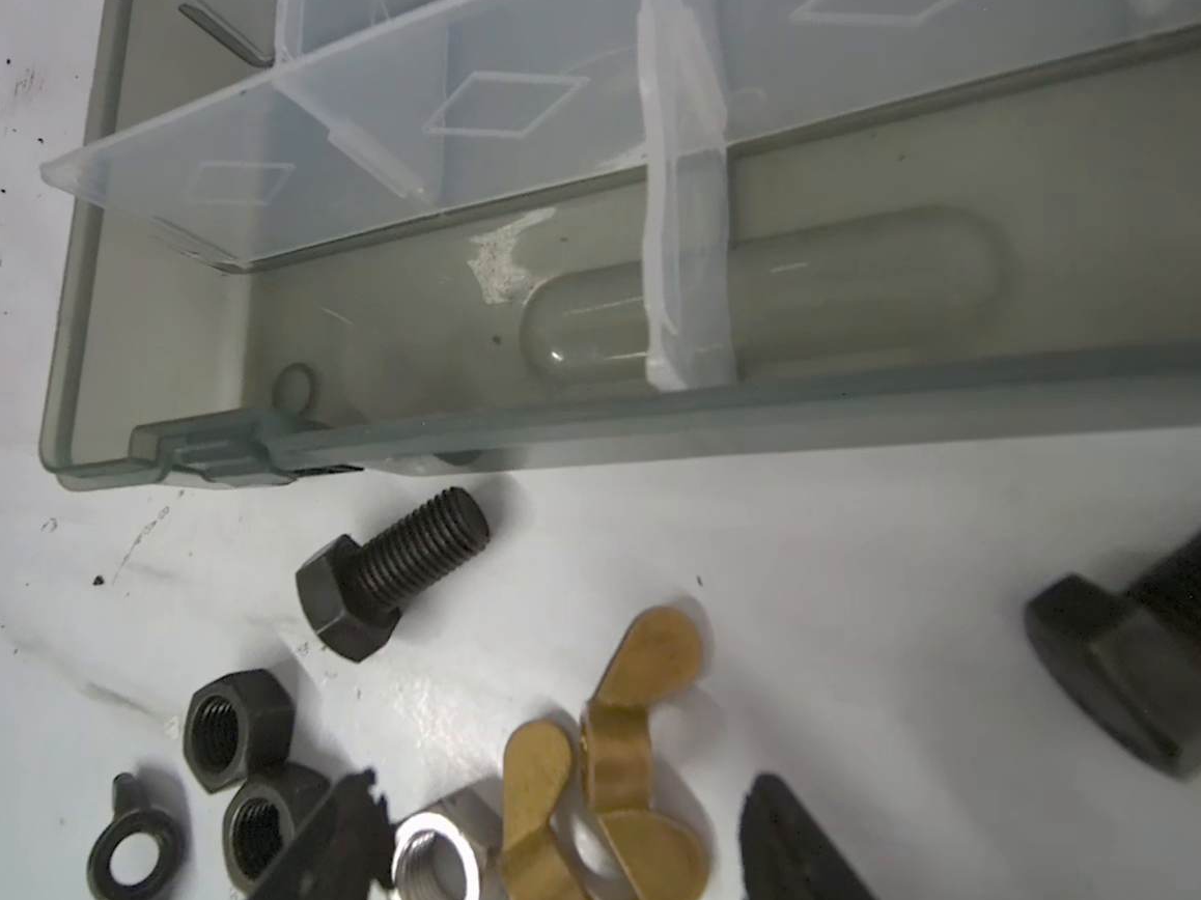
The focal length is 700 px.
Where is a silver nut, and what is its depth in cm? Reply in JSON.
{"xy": [444, 897], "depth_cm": 14.1}
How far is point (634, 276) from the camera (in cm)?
15.6
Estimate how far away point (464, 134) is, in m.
0.141
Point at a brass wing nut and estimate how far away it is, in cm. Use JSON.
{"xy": [658, 664], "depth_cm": 13.4}
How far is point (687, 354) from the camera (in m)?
0.102
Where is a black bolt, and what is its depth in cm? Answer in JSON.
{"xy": [354, 586], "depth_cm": 15.2}
